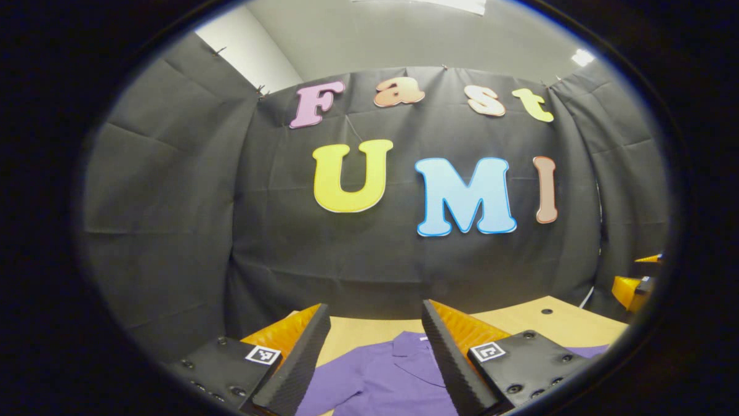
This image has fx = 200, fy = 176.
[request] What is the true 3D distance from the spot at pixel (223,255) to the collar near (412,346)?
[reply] 105.0 centimetres
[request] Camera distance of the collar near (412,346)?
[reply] 45.5 centimetres
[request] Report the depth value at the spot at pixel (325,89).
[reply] 110.4 centimetres
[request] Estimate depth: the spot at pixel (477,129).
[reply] 77.4 centimetres
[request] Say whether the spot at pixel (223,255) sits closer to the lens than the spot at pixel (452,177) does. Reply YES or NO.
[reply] NO
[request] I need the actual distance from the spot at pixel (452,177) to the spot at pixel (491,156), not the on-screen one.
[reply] 23.6 centimetres
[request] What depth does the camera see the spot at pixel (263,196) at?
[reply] 94.5 centimetres
